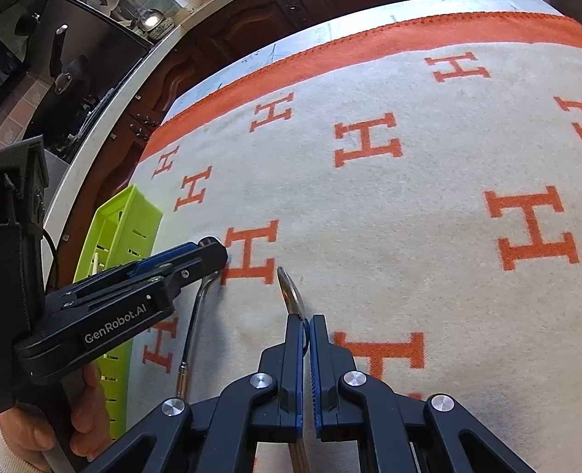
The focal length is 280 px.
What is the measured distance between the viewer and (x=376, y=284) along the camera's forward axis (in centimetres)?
13.7

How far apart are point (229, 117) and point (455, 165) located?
0.249 meters

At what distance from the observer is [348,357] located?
9.1 cm

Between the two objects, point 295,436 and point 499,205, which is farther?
point 499,205

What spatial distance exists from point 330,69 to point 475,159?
180 millimetres

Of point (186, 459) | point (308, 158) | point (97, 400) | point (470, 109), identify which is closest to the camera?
point (186, 459)

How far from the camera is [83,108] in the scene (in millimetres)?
600

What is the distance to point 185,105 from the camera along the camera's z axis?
436 mm

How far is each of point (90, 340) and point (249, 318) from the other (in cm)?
9.8

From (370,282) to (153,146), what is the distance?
16.66 inches

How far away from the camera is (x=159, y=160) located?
0.366 metres

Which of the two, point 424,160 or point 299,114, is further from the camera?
point 299,114

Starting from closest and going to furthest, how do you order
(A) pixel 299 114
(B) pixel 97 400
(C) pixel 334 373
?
(C) pixel 334 373, (B) pixel 97 400, (A) pixel 299 114

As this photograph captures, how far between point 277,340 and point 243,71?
380mm

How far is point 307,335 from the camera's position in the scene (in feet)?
0.380

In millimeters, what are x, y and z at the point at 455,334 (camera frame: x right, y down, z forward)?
(74, 43, 107)

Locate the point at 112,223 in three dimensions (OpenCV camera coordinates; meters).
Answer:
(-0.240, -0.021, 0.326)

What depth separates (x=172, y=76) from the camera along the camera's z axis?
2.169 ft

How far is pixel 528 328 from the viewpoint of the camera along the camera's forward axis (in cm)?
8.8

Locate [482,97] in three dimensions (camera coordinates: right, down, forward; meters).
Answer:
(0.132, -0.101, 0.147)

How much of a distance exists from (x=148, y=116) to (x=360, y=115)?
59.6 centimetres

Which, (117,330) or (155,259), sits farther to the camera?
(155,259)

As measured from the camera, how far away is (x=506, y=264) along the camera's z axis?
0.346ft
